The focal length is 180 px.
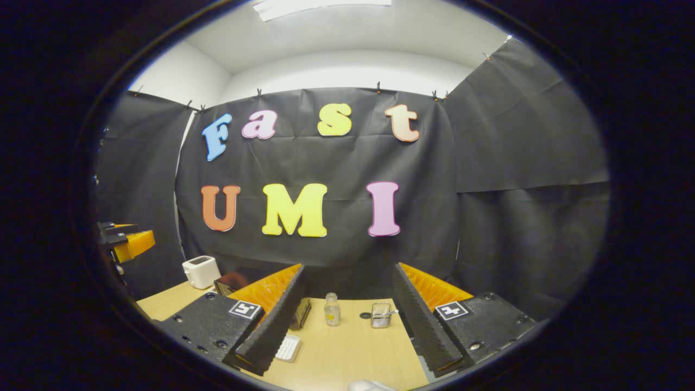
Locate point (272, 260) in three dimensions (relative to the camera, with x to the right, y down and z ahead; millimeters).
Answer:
(-402, 369, 823)

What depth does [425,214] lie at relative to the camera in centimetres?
81.5

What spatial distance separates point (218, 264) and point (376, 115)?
4.373 feet

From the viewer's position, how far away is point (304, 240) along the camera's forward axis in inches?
32.58

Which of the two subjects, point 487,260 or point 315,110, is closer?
point 487,260

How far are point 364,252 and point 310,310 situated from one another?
416 millimetres

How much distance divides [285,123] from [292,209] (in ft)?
1.839

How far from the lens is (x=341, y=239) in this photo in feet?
2.692

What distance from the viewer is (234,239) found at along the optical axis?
0.786 metres

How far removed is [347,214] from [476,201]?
63.6 centimetres

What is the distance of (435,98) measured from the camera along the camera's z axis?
86.3 centimetres

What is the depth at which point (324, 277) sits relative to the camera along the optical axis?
0.804 m

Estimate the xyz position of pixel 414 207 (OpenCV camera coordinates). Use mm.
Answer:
(333, 44, 829)

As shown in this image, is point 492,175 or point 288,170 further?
point 288,170

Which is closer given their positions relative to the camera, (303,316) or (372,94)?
(303,316)

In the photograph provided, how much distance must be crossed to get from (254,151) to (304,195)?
429 millimetres

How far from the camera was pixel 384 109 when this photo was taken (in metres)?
0.875

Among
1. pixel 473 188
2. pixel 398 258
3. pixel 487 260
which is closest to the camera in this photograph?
pixel 487 260

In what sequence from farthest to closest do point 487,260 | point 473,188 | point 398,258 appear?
point 398,258 → point 473,188 → point 487,260

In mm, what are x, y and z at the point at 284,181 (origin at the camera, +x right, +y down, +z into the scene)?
(-328, -107, 857)

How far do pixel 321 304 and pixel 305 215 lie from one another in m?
0.509

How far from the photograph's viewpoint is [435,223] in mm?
803

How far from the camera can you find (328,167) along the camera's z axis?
0.857m
